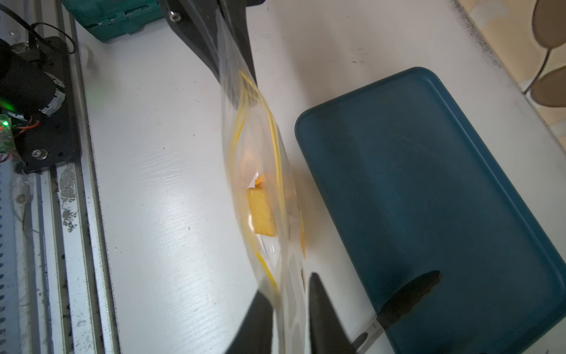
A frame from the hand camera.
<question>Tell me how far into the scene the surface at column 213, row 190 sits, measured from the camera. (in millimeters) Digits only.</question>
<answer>279</answer>
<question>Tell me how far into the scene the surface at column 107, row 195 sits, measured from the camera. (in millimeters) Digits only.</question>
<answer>270</answer>
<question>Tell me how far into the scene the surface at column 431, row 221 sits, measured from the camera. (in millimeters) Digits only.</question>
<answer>280</answer>
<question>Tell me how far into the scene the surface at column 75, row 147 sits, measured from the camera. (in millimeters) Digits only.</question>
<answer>274</answer>
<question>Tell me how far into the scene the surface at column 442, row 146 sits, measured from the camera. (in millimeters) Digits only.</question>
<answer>311</answer>
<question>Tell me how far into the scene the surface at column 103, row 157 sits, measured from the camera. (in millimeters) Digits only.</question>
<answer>283</answer>
